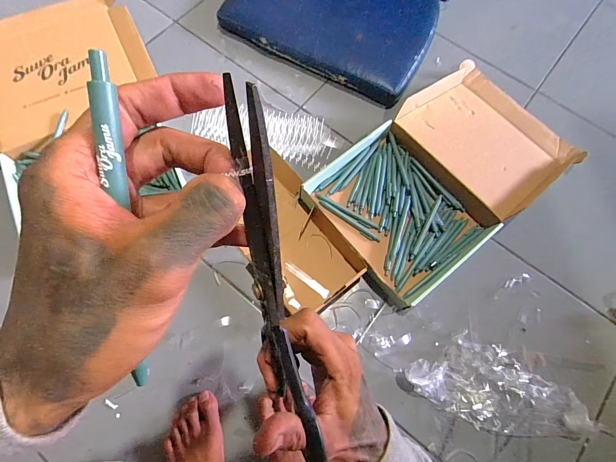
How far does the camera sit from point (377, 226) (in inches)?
26.07

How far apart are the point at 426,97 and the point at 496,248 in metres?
0.346

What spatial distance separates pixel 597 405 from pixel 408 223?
18.77 inches

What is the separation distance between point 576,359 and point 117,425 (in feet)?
2.743

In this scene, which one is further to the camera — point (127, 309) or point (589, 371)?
point (589, 371)

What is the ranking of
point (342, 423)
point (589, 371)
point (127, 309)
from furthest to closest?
point (589, 371) > point (342, 423) > point (127, 309)

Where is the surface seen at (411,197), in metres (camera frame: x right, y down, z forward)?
(0.206, -0.066, 0.673)

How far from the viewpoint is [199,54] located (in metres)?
0.784

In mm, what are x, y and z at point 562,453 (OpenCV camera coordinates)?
(413, 364, 541)

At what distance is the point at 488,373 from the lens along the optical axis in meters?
0.562

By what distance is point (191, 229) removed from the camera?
0.376 feet

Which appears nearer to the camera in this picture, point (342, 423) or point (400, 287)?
point (342, 423)

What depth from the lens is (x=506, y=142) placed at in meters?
0.716

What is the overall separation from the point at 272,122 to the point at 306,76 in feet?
0.487

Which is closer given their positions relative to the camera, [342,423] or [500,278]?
[342,423]

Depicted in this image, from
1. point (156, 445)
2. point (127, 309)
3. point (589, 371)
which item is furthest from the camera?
point (589, 371)

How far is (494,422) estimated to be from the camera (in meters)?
0.537

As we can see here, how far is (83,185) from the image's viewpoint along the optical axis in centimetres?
12.1

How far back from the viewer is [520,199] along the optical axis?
2.152 feet

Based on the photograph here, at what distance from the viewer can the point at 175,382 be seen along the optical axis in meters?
0.554

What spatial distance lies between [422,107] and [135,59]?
62.1cm

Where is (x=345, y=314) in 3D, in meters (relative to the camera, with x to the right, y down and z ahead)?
(0.069, 0.157, 0.609)

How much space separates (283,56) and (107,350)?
2.663ft
